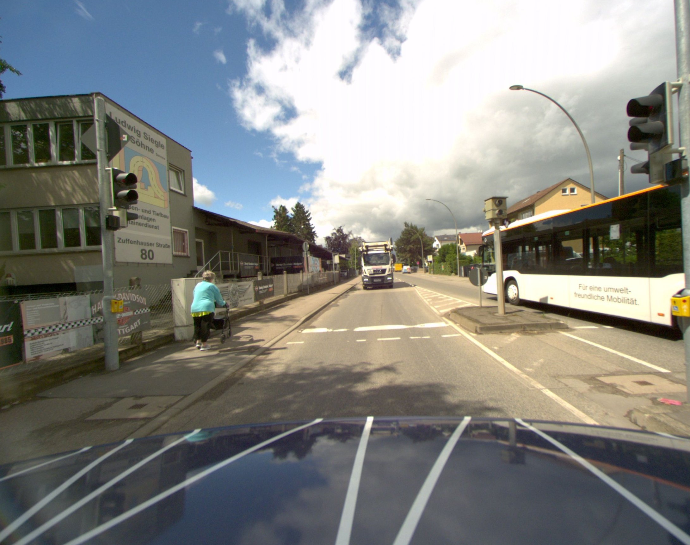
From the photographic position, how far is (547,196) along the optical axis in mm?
36747

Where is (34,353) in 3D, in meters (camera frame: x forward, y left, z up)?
(4.22, 4.07, -1.08)

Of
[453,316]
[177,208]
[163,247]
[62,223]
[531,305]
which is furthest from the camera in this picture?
[177,208]

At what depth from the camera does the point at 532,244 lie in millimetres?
11420

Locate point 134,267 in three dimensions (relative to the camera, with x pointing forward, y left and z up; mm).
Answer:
(12494, 8407, 181)

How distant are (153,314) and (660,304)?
965 centimetres

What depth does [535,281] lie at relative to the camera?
8324 millimetres

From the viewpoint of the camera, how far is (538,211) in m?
36.8

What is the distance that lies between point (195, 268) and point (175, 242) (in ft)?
6.01

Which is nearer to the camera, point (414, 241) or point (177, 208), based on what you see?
point (177, 208)

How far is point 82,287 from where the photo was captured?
38.2 ft

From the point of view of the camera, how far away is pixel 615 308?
5539 mm

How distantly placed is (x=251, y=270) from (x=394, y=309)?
11245 mm

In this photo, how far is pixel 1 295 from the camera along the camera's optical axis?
12140mm

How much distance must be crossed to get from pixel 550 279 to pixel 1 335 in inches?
417

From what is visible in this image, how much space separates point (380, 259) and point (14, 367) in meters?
20.6

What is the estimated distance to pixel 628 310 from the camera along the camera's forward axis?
5239 mm

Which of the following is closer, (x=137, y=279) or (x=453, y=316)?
(x=453, y=316)

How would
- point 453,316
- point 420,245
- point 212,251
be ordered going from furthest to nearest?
point 420,245 > point 212,251 > point 453,316

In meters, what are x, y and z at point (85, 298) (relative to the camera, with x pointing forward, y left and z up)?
(11.66, 9.51, -0.98)

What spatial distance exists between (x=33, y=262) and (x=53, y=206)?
87.0 inches

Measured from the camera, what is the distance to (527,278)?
869cm

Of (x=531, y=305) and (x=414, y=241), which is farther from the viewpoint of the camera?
(x=414, y=241)
